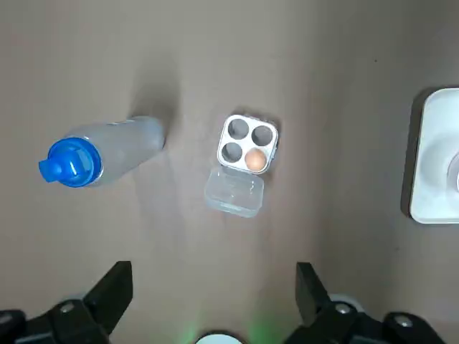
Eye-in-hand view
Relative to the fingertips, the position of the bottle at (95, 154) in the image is higher.
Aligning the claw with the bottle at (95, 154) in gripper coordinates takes 165 mm left and 53 mm up.
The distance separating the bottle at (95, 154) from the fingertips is 262 mm.
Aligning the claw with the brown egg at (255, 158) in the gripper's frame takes 48 mm right and 38 mm up.
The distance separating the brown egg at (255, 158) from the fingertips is 374 mm.
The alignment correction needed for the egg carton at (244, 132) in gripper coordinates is 29 mm right and 84 mm up.
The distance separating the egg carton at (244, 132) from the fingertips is 405 mm.
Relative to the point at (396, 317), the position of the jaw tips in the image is higher.
